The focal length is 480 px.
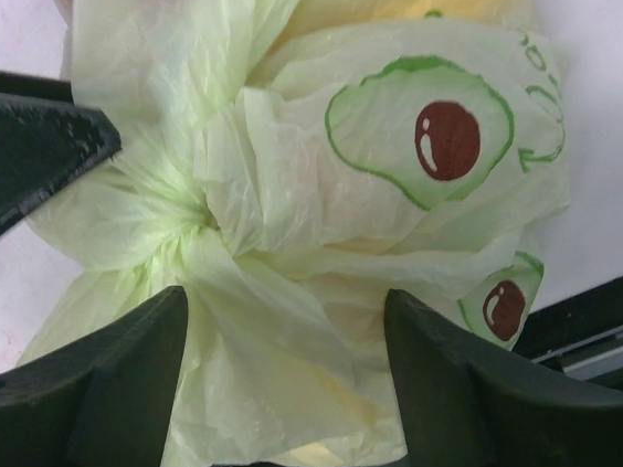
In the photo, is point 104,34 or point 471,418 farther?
point 104,34

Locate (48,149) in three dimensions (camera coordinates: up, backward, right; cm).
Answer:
(2.2, -12.4, -7.0)

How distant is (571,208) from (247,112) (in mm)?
167

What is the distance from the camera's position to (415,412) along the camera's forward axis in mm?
112

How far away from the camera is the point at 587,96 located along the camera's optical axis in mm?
213

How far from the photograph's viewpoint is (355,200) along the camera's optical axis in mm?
130

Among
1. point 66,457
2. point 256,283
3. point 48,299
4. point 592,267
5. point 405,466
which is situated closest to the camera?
point 66,457

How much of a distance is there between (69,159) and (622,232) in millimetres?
227

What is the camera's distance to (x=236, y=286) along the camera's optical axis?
134 millimetres

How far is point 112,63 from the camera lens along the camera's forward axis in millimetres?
140

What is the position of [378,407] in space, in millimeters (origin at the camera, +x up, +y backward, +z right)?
(-56, -153, 21)

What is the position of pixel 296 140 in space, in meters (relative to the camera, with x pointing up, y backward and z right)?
(0.024, -0.127, -0.004)

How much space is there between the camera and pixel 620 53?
0.206 meters

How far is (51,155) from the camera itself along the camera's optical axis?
4.91 inches

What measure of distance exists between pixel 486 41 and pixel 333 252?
8.1cm

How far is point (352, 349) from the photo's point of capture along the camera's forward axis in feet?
0.474

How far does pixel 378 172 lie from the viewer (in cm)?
13.2

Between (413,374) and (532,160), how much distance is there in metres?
0.084

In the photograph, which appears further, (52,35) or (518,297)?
(52,35)

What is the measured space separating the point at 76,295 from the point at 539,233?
0.662ft

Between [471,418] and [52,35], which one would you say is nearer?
[471,418]

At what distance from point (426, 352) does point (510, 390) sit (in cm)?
3.5

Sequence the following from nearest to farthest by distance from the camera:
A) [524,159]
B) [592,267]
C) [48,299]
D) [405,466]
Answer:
1. [524,159]
2. [592,267]
3. [405,466]
4. [48,299]
